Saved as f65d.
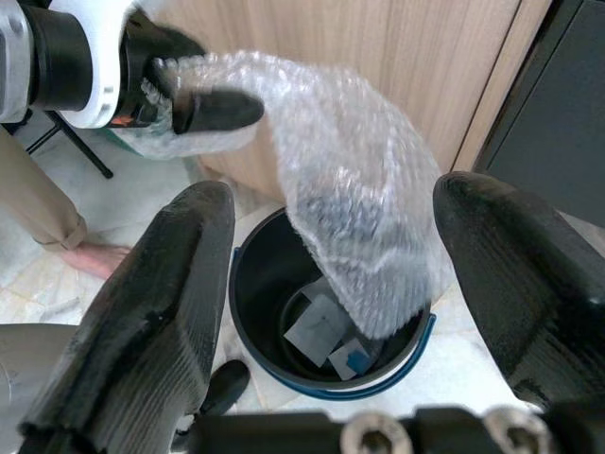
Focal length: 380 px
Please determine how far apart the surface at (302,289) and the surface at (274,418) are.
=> 28.0 inches
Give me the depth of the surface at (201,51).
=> 8.8 inches
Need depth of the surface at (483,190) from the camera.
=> 3.1 inches
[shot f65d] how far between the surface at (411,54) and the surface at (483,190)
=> 13.6 inches
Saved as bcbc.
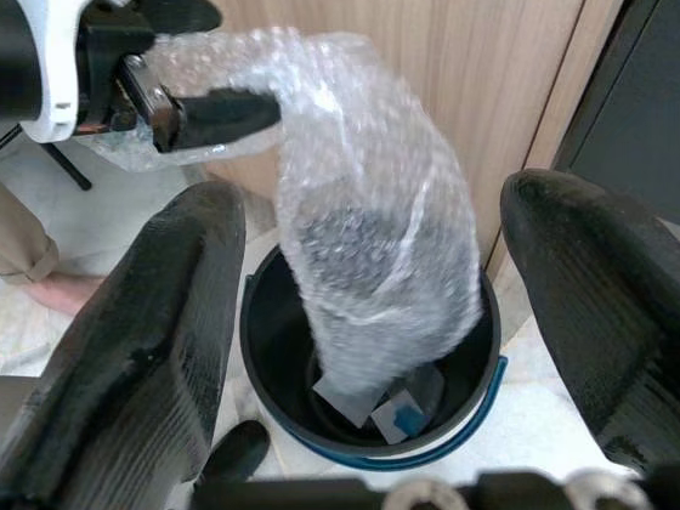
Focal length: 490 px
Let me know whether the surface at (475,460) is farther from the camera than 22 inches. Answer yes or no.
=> Yes
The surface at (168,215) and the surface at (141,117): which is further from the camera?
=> The surface at (141,117)
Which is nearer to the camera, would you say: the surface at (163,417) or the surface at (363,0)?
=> The surface at (163,417)
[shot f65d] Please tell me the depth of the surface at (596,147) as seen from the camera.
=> 20.0 inches
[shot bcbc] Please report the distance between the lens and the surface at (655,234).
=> 2.7 inches
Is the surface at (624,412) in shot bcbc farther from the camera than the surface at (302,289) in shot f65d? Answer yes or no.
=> No
